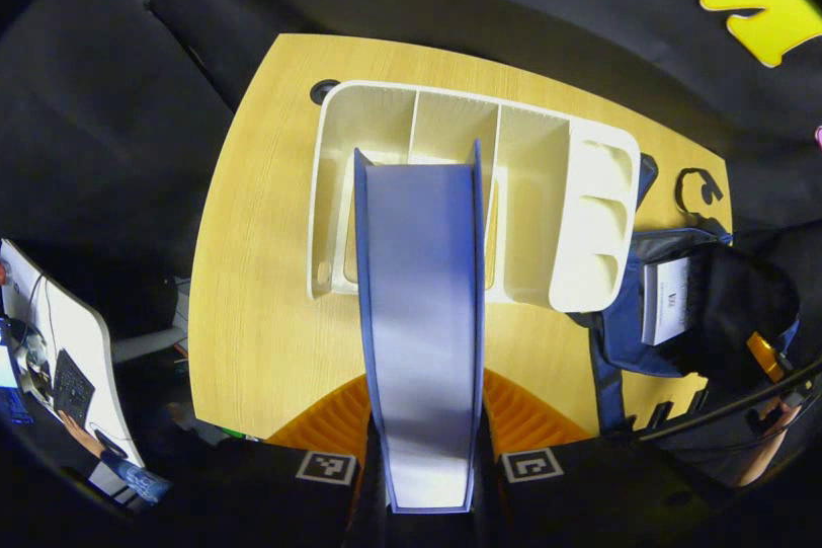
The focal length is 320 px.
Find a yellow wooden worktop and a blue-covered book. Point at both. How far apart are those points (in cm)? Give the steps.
Yellow wooden worktop: pixel (250, 314), depth: about 38.1 cm
Blue-covered book: pixel (420, 314), depth: about 9.5 cm
Offset in the image plane: about 26.7 cm
Depth offset = 38.1 - 9.5 = 28.6 cm
Distance = sqrt(offset in the image plane^2 + depth offset^2) = sqrt(26.7^2 + 28.6^2) = 39.1 cm
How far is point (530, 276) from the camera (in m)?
0.360
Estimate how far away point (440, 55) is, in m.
0.466
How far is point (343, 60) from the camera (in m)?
0.436
